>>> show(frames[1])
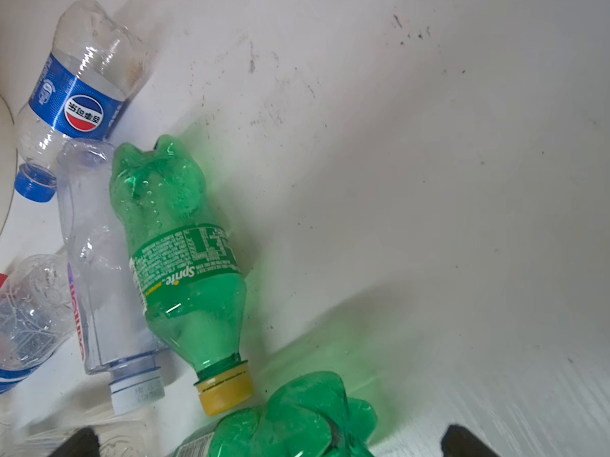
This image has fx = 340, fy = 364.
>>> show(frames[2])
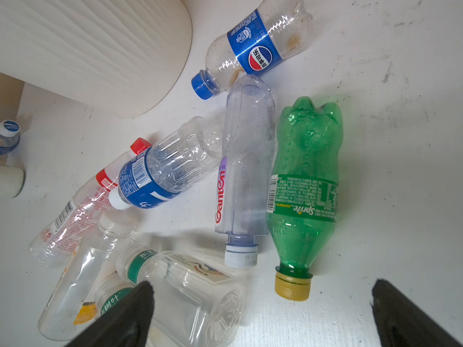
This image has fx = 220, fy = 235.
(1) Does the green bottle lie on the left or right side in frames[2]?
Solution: Right
